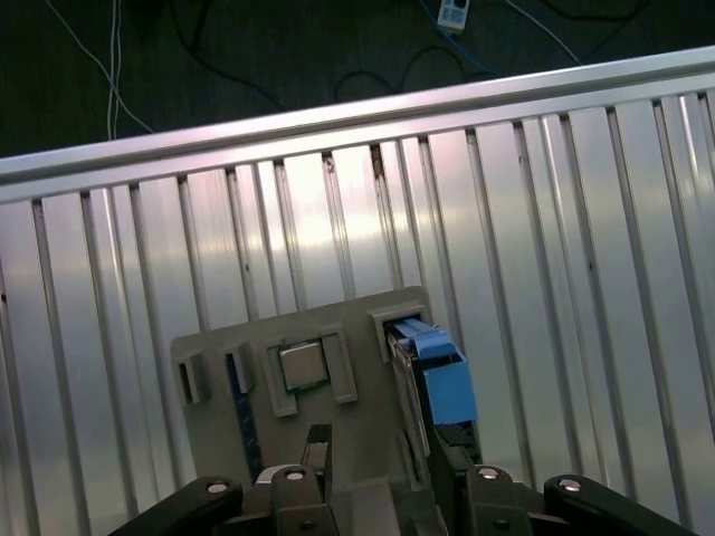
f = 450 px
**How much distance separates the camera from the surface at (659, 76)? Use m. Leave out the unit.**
0.367

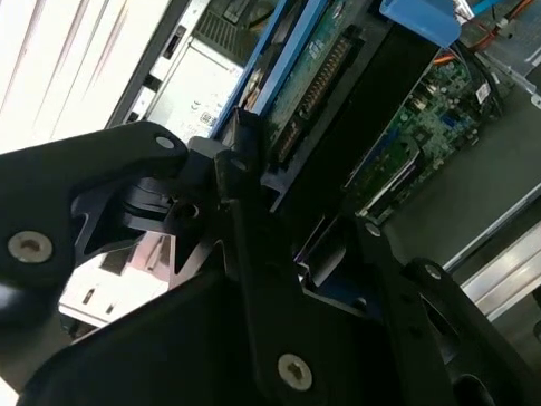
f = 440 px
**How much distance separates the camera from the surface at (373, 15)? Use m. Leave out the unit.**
0.107

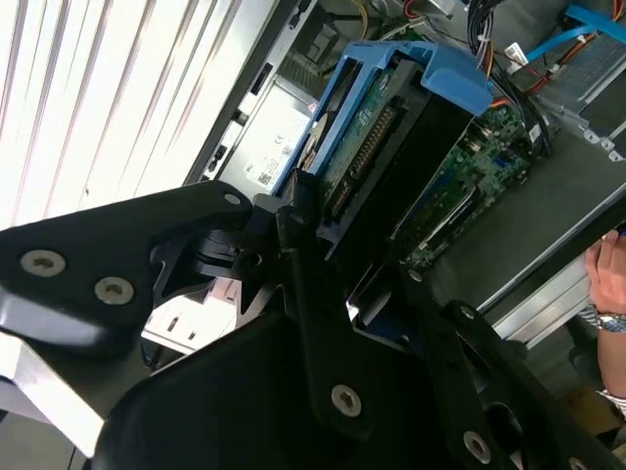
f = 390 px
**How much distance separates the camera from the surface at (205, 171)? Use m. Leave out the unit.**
0.345

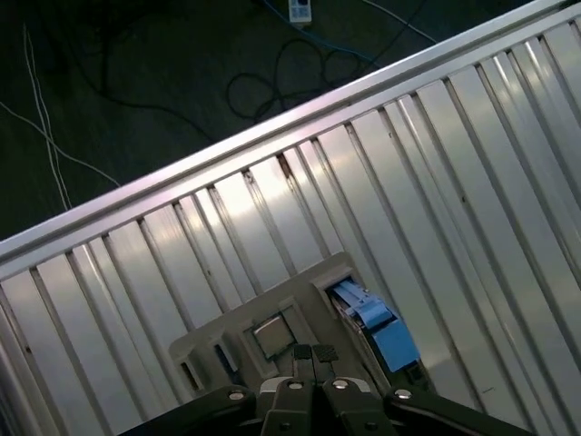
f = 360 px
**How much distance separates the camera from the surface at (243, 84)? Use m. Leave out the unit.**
1.216

